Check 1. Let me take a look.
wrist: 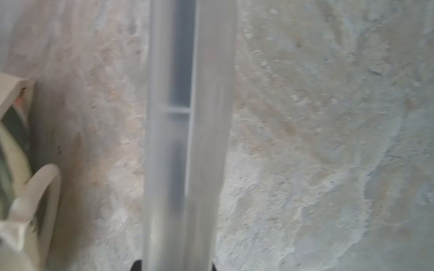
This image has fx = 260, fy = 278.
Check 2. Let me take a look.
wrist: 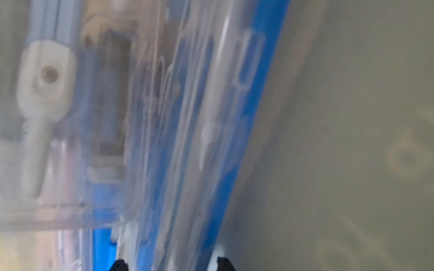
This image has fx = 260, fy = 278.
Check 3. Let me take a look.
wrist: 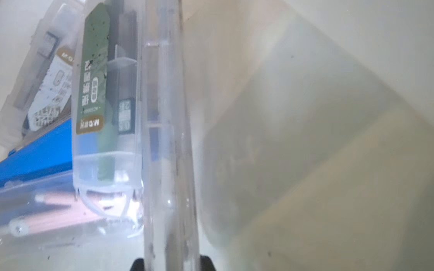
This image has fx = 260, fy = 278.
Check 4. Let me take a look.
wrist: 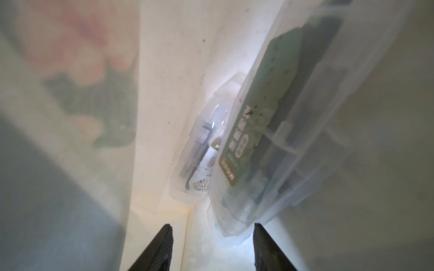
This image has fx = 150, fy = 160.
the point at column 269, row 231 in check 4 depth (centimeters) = 13
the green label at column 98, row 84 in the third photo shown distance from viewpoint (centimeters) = 9
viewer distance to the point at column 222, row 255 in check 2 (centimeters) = 13
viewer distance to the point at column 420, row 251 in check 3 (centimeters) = 15
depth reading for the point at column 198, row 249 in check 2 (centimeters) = 10
